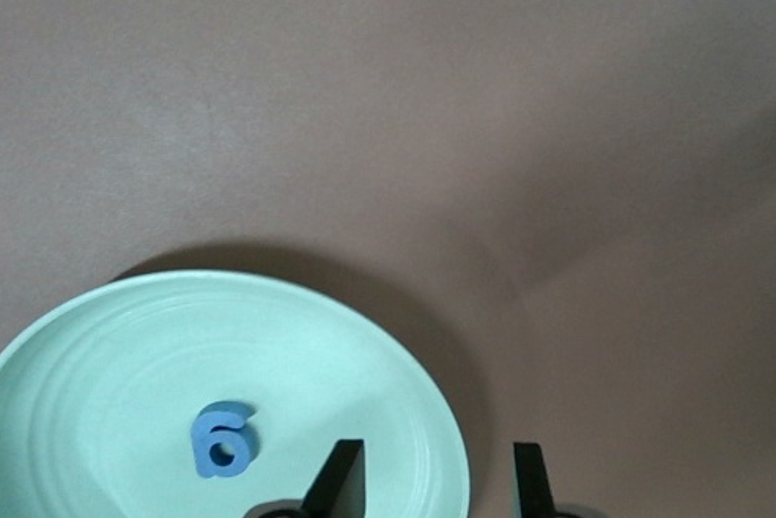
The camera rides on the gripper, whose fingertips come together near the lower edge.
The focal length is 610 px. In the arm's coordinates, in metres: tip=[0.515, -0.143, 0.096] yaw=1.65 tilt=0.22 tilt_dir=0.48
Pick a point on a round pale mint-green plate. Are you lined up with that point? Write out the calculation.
Round pale mint-green plate: at (109, 351)
Going straight down, the gripper lands at: (430, 341)
Gap right in the image ≈ -0.130 m
Gap up in the image ≈ 0.005 m
Image right, in the arm's axes = (cos(yaw), sin(yaw)) = (cos(1.65), sin(1.65)) = (-0.079, 0.997)
Image up, in the arm's axes = (-sin(yaw), cos(yaw)) = (-0.997, -0.079)
Move = gap right · image right + gap up · image up = -0.130 · (-0.079, 0.997) + 0.005 · (-0.997, -0.079) = (0.005, -0.130) m
Goal = tip + move = (0.515, -0.143) + (0.005, -0.130) = (0.520, -0.273) m
Length of the move = √(0.005² + (-0.130)²) = 0.130 m
Lined up (within 0.02 m)? 0.130 ≥ 0.02, so no
